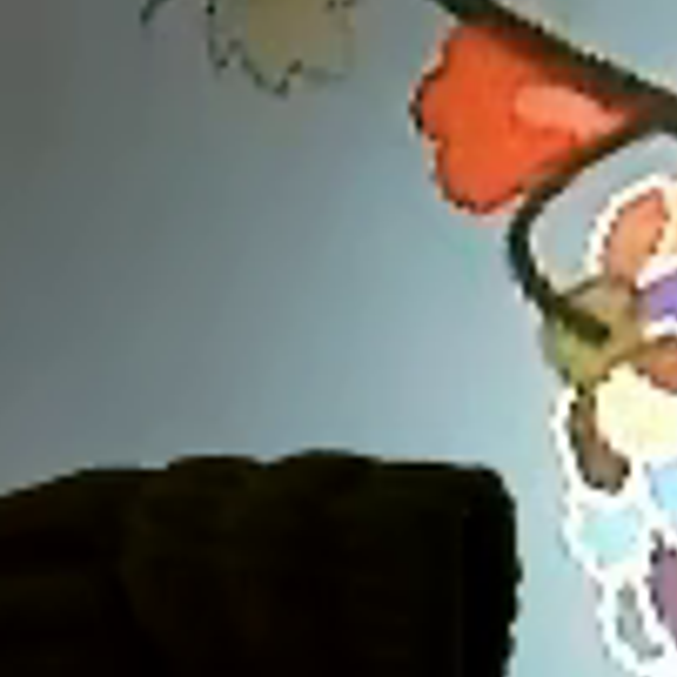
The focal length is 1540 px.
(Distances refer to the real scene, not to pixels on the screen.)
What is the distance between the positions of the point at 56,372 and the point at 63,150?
56 mm

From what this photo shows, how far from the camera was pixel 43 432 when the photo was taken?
0.380 meters

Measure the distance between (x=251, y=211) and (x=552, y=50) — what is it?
0.079 metres

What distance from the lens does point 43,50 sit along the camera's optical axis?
1.324ft

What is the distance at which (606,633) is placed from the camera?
0.927 ft

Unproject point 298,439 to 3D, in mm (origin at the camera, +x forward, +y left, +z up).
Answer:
(333, 9, -22)

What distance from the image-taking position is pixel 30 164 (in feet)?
1.310

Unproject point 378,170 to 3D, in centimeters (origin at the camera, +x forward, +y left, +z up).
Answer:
(33.3, -0.9, 3.5)

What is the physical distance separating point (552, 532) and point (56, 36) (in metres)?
0.191

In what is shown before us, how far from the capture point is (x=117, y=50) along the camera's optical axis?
387 millimetres

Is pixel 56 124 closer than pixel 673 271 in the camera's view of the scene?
No

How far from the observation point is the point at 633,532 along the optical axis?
0.283 meters

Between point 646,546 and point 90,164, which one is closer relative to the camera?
point 646,546

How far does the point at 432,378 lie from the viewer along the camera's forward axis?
0.316 meters

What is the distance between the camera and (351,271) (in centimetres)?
33.3

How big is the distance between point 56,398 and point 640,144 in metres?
0.159

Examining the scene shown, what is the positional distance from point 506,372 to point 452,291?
0.86 inches

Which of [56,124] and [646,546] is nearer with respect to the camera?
[646,546]

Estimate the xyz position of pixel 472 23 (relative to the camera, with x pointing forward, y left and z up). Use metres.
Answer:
(0.325, -0.027, 0.064)

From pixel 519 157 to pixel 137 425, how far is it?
0.112 m

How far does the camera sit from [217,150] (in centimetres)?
36.2
